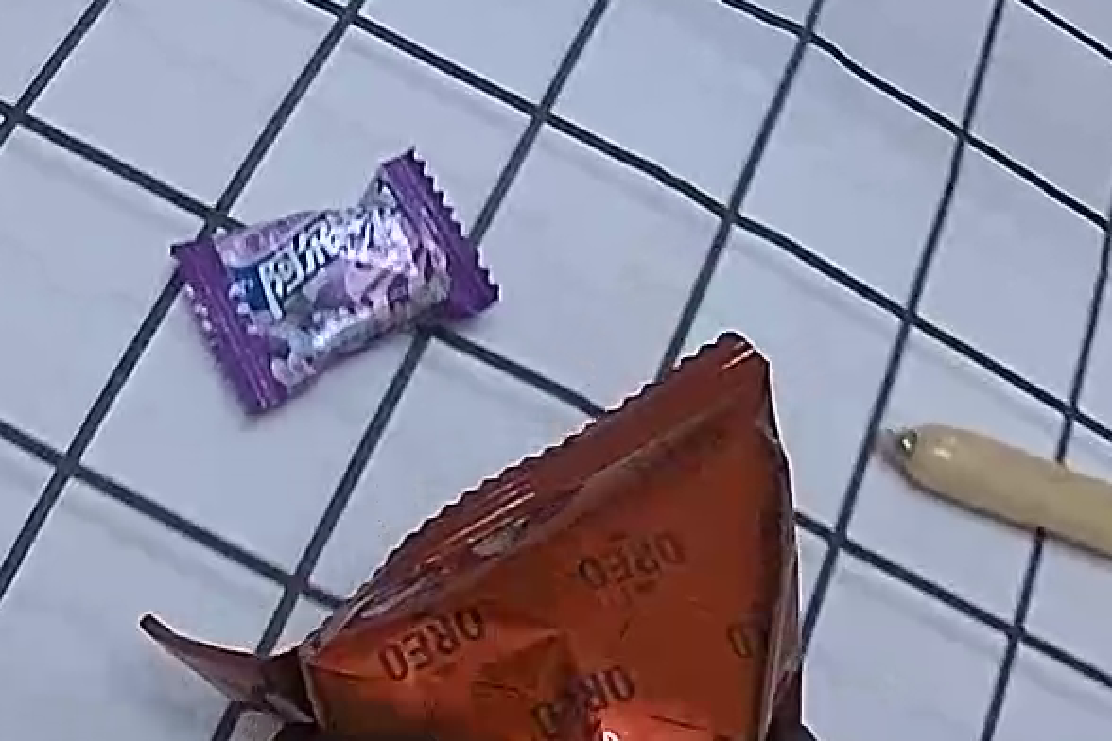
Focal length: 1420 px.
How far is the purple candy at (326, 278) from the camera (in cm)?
21.2
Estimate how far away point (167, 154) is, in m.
0.214
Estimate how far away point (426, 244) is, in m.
0.211
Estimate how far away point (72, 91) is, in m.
0.213
